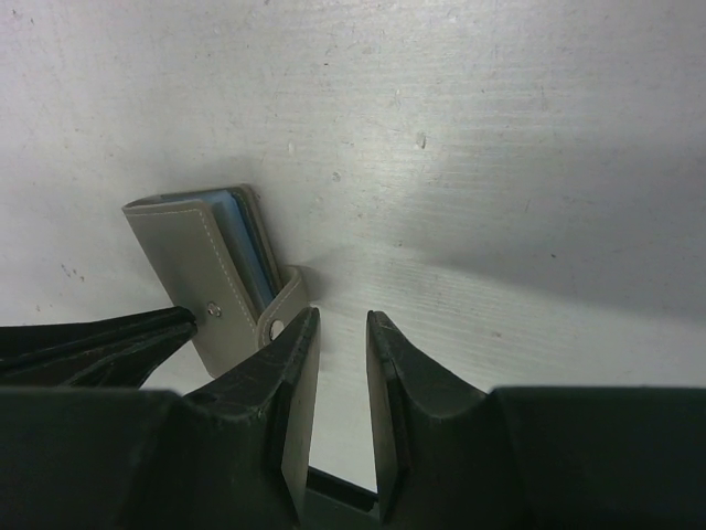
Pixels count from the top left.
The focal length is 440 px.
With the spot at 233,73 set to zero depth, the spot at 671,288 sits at -3 cm.
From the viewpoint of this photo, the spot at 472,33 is 12 cm away.
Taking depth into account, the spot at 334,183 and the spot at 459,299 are 7 cm apart.
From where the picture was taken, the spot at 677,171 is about 12 cm away.
